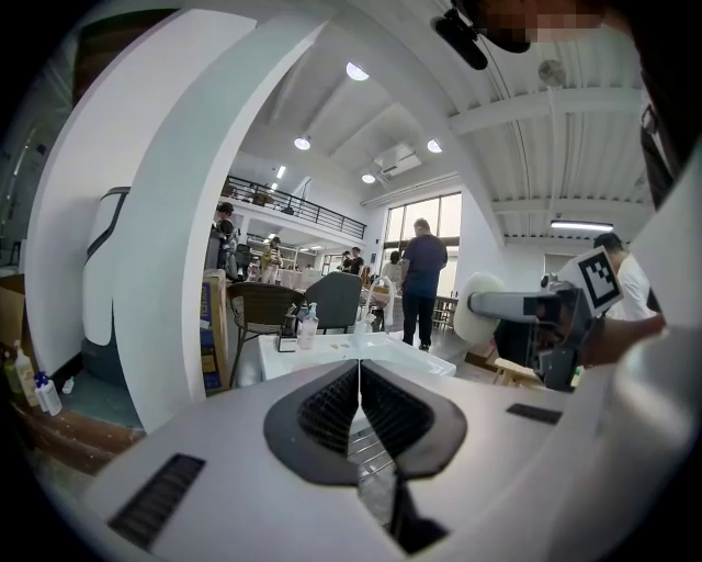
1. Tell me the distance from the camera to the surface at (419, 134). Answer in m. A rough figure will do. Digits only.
3.7
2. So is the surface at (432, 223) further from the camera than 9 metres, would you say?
Nope.
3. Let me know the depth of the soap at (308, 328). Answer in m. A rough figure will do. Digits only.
0.6
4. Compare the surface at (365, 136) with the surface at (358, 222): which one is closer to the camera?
surface at (365, 136)
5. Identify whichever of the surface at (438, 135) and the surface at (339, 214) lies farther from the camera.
surface at (339, 214)
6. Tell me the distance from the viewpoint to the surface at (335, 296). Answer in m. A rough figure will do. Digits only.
1.1
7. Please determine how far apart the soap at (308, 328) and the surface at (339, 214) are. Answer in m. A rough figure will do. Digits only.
6.6
